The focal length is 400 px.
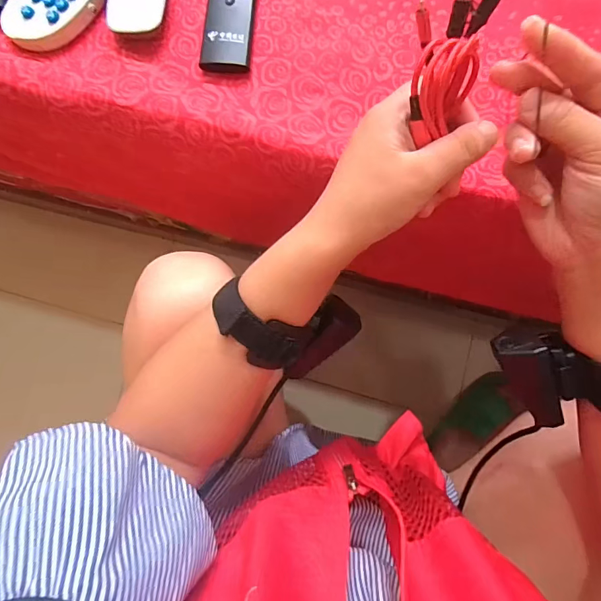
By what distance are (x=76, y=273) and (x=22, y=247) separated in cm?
18.3

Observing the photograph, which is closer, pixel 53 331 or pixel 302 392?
pixel 302 392

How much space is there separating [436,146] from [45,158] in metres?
0.442

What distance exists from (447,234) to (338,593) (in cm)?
34.7

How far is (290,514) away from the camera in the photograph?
28.5cm

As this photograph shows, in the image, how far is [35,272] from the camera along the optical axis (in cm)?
122.7

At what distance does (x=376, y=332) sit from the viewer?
0.947 m

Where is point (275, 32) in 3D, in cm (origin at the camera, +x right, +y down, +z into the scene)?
(-2.1, -23.2, 32.7)

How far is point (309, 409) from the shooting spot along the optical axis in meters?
0.890

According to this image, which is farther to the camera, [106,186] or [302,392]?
[302,392]

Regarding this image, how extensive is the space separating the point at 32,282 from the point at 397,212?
1.323m

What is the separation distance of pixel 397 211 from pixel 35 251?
1291 mm

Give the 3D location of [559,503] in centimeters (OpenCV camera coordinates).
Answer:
(21.6, 16.7, 34.9)

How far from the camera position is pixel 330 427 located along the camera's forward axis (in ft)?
2.957

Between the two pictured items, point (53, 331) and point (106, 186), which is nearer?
point (106, 186)

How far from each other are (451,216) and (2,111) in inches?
18.35

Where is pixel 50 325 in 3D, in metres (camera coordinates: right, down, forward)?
(-0.783, 0.070, 1.301)

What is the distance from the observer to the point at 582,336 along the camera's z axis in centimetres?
24.2

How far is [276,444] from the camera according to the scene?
1.343ft

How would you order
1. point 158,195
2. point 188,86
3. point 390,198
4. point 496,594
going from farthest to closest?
point 158,195 > point 188,86 > point 496,594 > point 390,198

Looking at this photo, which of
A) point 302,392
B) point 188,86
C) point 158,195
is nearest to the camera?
point 188,86

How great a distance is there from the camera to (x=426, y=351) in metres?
0.943

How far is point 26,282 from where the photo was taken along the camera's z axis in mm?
1225
